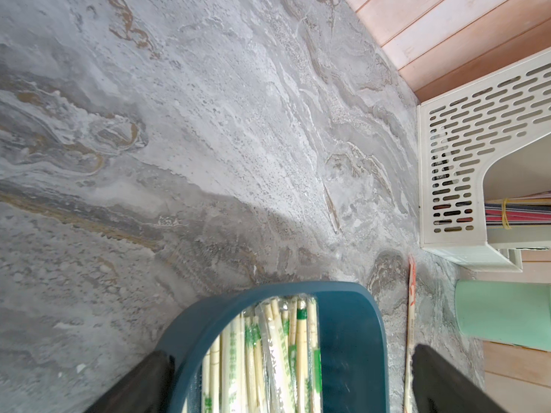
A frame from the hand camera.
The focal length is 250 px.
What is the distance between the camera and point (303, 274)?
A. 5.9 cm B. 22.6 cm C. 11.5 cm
B
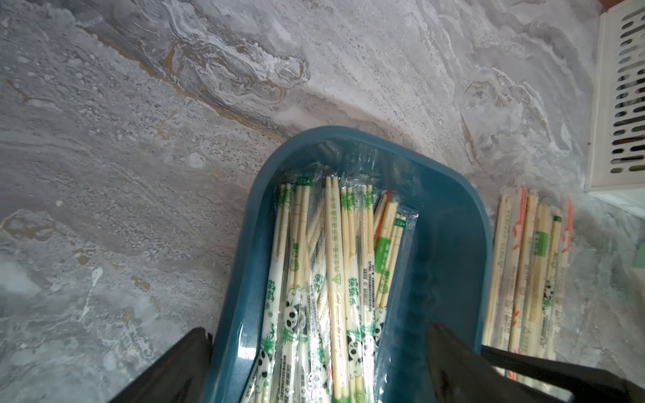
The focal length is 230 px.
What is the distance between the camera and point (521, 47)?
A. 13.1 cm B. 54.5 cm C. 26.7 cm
C
